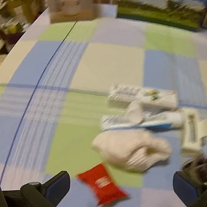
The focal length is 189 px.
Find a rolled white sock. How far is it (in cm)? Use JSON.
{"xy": [132, 148], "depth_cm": 24.4}
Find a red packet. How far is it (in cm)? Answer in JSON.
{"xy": [103, 189], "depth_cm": 23.6}
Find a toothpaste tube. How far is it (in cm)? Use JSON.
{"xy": [143, 124], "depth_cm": 30.1}
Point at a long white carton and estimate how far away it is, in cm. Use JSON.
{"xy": [143, 95], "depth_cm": 33.7}
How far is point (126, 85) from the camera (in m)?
0.35
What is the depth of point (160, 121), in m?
0.31
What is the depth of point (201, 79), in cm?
41.6
